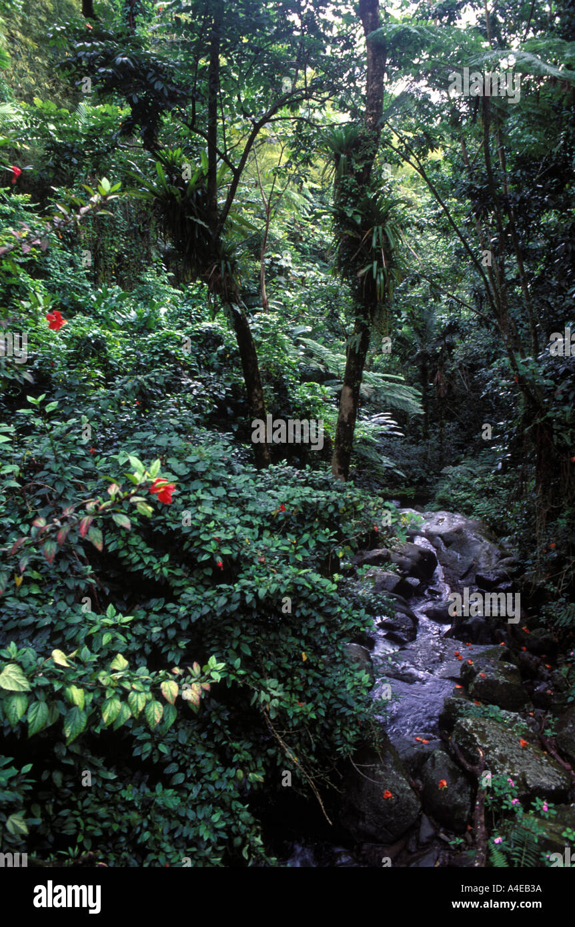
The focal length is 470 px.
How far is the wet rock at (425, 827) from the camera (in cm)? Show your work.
Endpoints: (424, 813), (421, 844)
True span ≈ 24.4 cm
Apparent span = √((424 − 421)² + (844 − 813)²) = 31 px
Depth = focal length × true span ÷ apparent span = 470 × 24.4 ÷ 31 = 369.9 cm
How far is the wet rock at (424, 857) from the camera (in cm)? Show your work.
Endpoints: (408, 863), (440, 863)
True span ≈ 24.1 cm
Apparent span = 440 − 408 = 32 px
Depth = focal length × true span ÷ apparent span = 470 × 24.1 ÷ 32 = 354.0 cm
